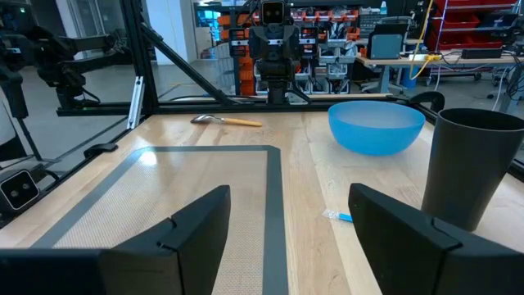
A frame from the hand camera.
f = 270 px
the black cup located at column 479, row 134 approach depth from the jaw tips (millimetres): 143
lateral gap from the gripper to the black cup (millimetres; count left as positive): -195
